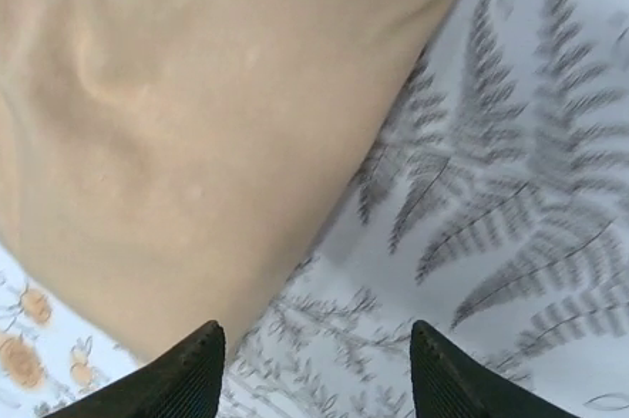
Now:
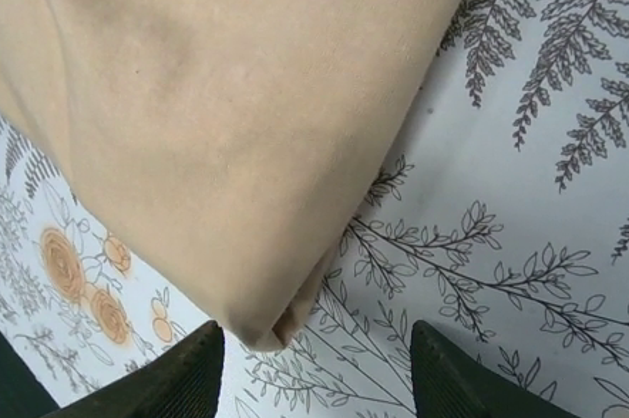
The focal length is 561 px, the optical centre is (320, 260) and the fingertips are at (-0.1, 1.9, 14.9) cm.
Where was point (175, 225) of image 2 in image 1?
[133, 299]
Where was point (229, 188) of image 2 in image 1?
[184, 275]
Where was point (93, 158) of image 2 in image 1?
[49, 237]
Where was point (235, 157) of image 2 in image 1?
[191, 253]
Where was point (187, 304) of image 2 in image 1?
[113, 352]
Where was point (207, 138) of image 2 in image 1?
[166, 236]
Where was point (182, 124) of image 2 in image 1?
[145, 223]
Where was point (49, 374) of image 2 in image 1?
out of view
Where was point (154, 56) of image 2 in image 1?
[118, 166]
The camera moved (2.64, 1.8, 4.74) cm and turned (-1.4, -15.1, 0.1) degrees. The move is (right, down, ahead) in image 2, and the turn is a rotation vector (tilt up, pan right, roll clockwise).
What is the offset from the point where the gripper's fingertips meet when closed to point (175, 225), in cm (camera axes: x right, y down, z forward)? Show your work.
Match in image 1: (133, 299)
Lens distortion: small
With the camera's turn undone = (133, 299) rotated by (1.4, 15.1, -0.1) degrees = (288, 284)
Parallax in x = 288 − 175 = 113 px
Pixels from centre = 288 − 320 = -32 px
Depth = (focal length × move right − pixels from centre × move ahead) / parallax = (561 × 2.64 − (-32) × 4.74) / 113 = (1481.04 − (-151.68)) / 113 = 1632.72 / 113 = 14.4 cm
Right of the camera = (x − centre x) × depth / focal length = (175 − 320) × 14.4 / 561 = -3.7 cm
Down from the camera = (y − centre y) × depth / focal length = (225 − 260) × 14.4 / 561 = -0.9 cm
Offset = (right, down, depth) − fingertips = (-3.7, -0.9, 14.4) − (-0.1, 1.9, 14.9) = (-3.6, -2.8, -0.5) cm
Between the fingers? no
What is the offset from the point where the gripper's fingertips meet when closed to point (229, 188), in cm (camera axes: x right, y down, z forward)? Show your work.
Match in image 1: (184, 275)
Lens distortion: small
With the camera's turn undone = (184, 275) rotated by (1.4, 15.1, -0.1) degrees = (334, 261)
Parallax in x = 334 − 229 = 105 px
Pixels from centre = 334 − 320 = 14 px
Depth = (focal length × move right − pixels from centre × move ahead) / parallax = (561 × 2.64 − 14 × 4.74) / 105 = (1481.04 − 66.36) / 105 = 1414.68 / 105 = 13.5 cm
Right of the camera = (x − centre x) × depth / focal length = (229 − 320) × 13.5 / 561 = -2.2 cm
Down from the camera = (y − centre y) × depth / focal length = (188 − 260) × 13.5 / 561 = -1.7 cm
Offset = (right, down, depth) − fingertips = (-2.2, -1.7, 13.5) − (-0.1, 1.9, 14.9) = (-2.1, -3.6, -1.4) cm
Between the fingers? no
